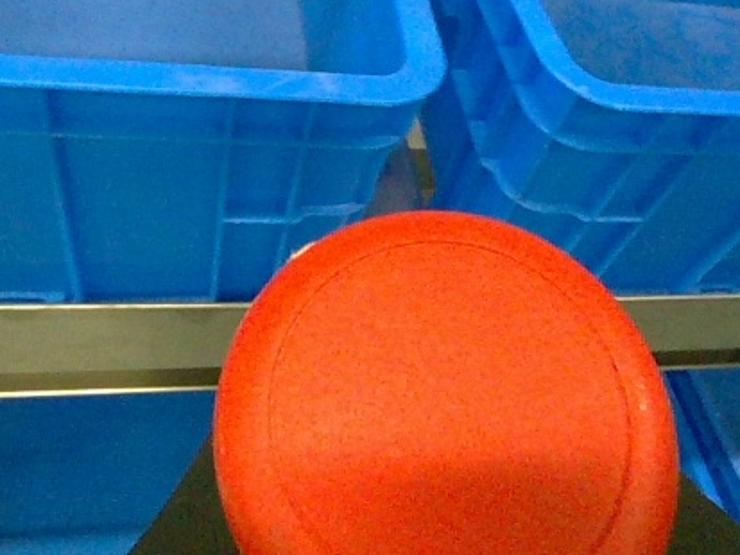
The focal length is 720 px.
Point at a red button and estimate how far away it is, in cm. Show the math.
Position in the image: (447, 403)
Edges: (215, 401), (669, 401)
Apparent size = 669 - 215 = 454 px
True size ≈ 4.0 cm
Distance = focal length * true size / apparent size = 720 * 4.0 / 454 = 6.3 cm
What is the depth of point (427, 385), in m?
0.065
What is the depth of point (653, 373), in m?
0.066
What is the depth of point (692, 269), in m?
0.389
